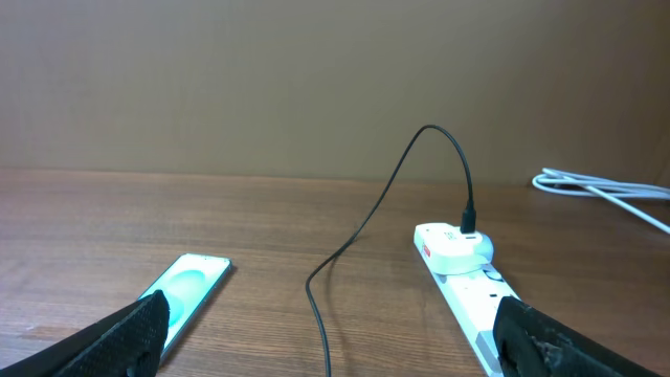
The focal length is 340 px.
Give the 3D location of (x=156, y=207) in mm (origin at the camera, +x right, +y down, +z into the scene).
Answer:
(-282, 33, 545)

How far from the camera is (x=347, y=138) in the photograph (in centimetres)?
61.6

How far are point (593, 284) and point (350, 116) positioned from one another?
0.41m

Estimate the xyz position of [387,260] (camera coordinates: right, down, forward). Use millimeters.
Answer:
(70, 90, 421)

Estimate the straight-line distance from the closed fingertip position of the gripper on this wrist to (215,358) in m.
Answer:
0.25

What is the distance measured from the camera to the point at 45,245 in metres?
0.45

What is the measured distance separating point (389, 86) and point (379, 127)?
0.07 m

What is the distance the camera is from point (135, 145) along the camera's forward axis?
0.66 metres

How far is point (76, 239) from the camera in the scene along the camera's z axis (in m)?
0.46

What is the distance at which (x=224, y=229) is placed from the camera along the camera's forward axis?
1.591 ft

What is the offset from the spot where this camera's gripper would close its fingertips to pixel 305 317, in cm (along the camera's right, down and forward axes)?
(-2.6, 9.4, 24.1)

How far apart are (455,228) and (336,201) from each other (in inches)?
9.00

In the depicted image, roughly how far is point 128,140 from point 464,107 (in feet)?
2.06

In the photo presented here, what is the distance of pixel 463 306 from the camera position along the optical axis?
1.057 feet

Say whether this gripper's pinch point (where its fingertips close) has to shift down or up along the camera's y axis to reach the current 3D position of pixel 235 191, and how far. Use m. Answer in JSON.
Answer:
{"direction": "up", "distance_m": 0.028}

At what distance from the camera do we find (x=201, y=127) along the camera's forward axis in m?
0.63

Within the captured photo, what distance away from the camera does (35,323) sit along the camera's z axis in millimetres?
330

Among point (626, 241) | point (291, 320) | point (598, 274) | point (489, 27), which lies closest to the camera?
point (291, 320)

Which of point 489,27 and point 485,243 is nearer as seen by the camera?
point 485,243

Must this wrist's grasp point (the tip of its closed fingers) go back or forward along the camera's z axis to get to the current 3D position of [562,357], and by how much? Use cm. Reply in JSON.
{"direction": "back", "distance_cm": 2.7}

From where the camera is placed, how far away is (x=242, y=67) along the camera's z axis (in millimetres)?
578

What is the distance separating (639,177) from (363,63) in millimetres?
527

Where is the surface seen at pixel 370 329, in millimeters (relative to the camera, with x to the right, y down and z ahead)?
(37, 135, 323)

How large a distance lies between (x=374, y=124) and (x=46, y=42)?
1.936 ft

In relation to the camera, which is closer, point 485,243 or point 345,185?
point 485,243

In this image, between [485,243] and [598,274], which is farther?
[598,274]

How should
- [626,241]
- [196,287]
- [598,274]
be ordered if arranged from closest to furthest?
[196,287]
[598,274]
[626,241]
